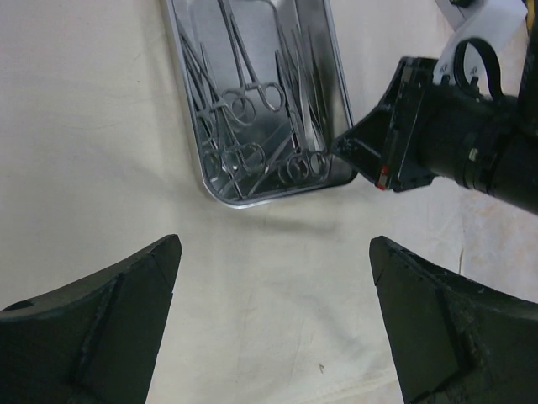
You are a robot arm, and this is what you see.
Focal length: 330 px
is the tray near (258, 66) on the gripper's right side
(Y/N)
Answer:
N
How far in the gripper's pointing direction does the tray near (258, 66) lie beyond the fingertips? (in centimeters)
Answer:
23.2 centimeters
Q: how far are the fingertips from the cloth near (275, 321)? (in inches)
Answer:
7.5 inches
